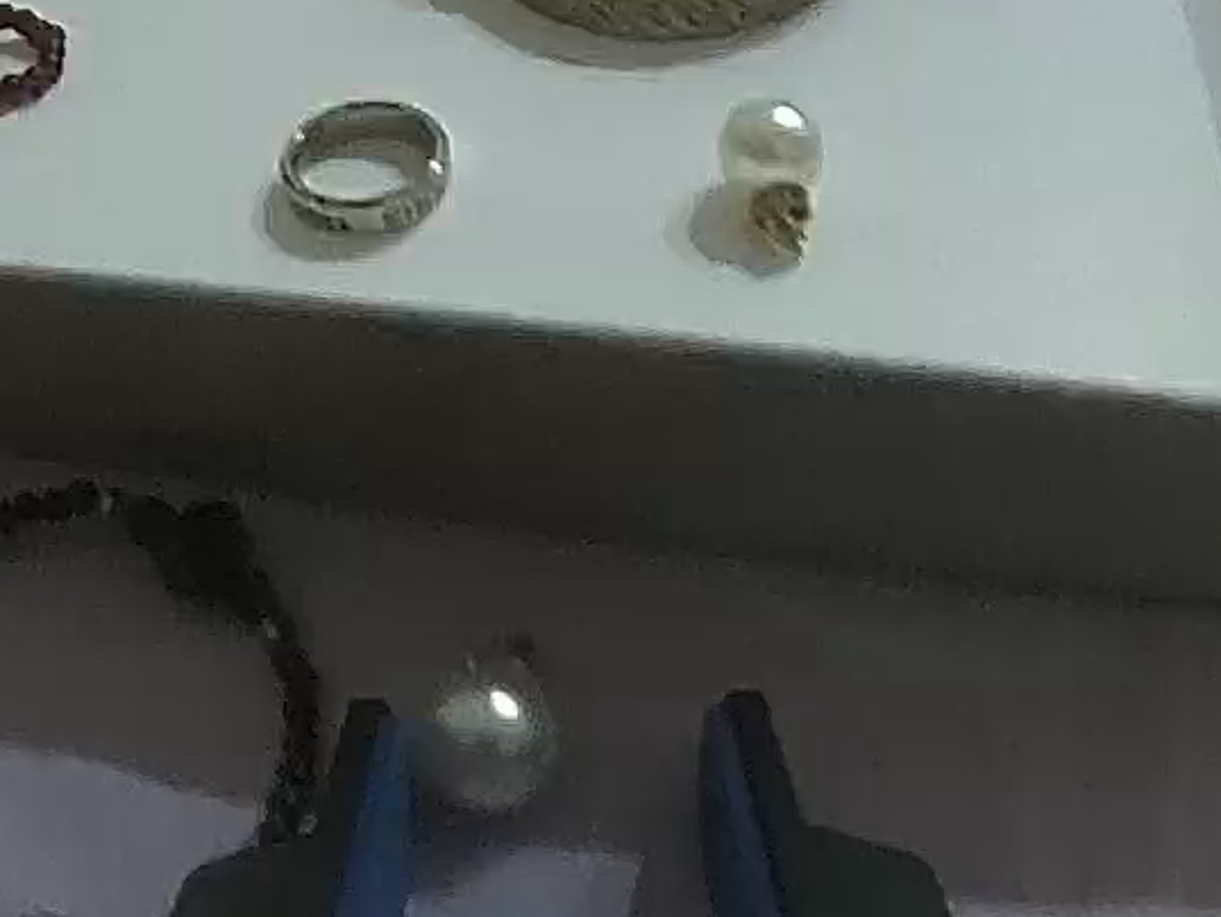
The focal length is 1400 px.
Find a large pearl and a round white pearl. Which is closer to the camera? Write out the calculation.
Large pearl: pixel (493, 741), depth ≈ 12.3 cm
Round white pearl: pixel (770, 146), depth ≈ 16.8 cm
Comparison: 12.3 < 16.8
Closer to the camera: large pearl
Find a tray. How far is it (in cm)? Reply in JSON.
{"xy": [1160, 289], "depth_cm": 16.6}
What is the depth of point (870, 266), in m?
0.17
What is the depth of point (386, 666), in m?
0.14
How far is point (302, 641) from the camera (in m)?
0.14
